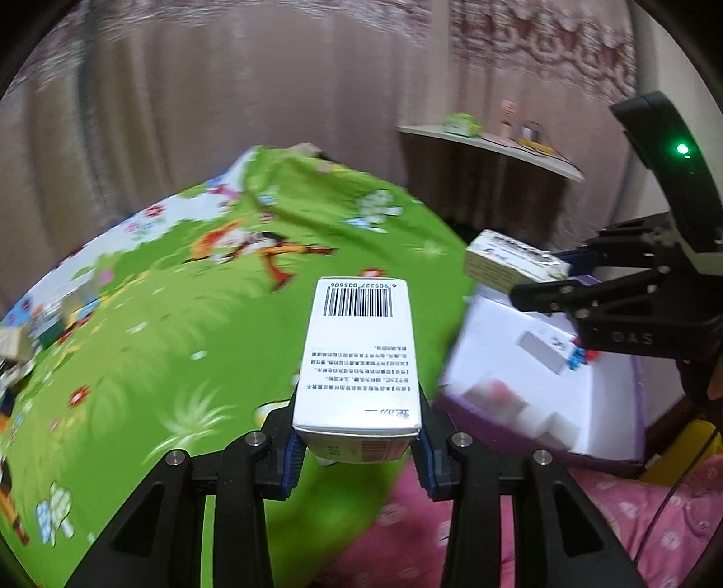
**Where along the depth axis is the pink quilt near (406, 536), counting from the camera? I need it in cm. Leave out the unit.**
15.8

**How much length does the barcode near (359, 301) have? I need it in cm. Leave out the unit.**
2.6

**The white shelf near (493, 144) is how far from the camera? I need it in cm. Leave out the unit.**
73.3

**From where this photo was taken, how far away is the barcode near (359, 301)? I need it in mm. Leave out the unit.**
108

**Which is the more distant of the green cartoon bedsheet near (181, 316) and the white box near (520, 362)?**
white box

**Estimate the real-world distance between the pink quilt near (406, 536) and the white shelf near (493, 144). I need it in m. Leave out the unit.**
1.022

